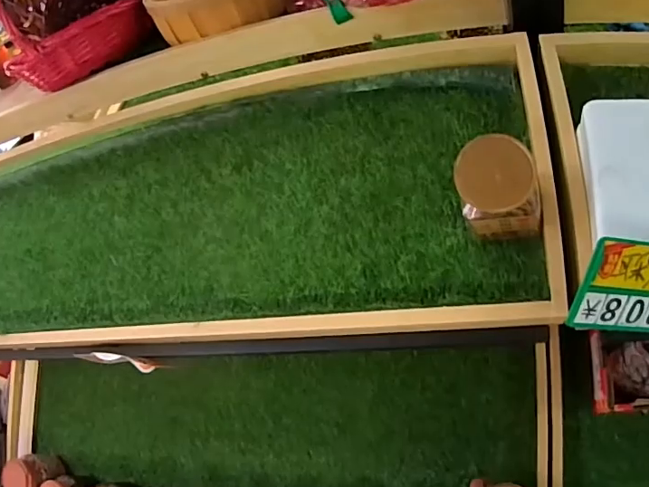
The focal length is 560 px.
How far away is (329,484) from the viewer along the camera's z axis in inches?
36.01

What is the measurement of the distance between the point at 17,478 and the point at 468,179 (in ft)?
3.559

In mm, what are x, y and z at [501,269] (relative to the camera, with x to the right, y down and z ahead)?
(187, 24, 566)

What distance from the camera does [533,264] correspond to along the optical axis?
1.815 feet

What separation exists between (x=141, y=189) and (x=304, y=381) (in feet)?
1.511

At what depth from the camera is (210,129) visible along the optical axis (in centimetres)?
72.8

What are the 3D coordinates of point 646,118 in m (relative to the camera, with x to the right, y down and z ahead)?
(0.306, -0.130, 0.460)

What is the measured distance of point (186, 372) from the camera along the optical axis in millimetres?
1062

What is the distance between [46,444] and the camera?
1099mm

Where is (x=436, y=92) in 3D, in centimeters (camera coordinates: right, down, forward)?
(13.2, -18.1, 63.6)

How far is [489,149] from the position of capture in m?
0.465

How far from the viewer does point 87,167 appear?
0.787 meters

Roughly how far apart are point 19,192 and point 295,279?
1.734ft

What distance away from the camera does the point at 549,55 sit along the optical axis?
0.564m

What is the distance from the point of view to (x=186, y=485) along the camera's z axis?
984mm
